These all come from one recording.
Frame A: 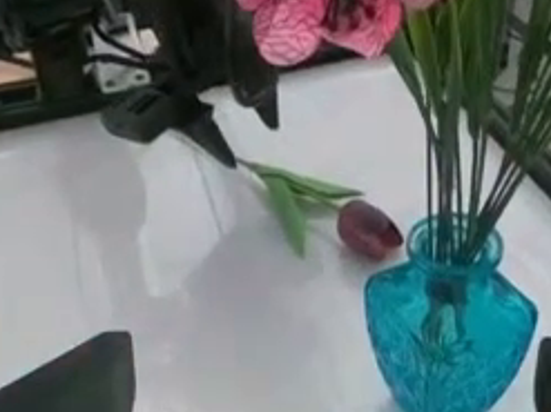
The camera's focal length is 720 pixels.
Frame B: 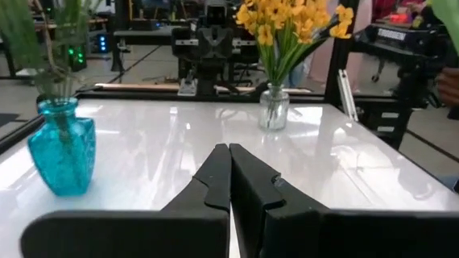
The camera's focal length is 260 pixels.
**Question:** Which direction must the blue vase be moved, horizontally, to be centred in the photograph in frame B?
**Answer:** Right

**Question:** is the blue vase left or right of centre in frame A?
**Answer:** Right

